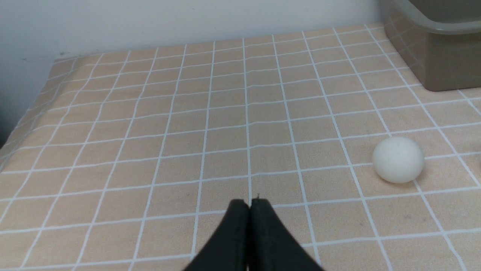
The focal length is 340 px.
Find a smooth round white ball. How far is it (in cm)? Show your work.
Pixel: (398, 155)
Edges: (398, 136), (398, 183)
Size in pixels = 183 - 136 = 47 px
Physical size: about 3.8 cm
Depth = focal length * physical size / size in pixels = 340 * 3.8 / 47 = 27.5 cm
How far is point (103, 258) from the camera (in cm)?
27.2
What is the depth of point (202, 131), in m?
0.38
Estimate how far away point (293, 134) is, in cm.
35.6
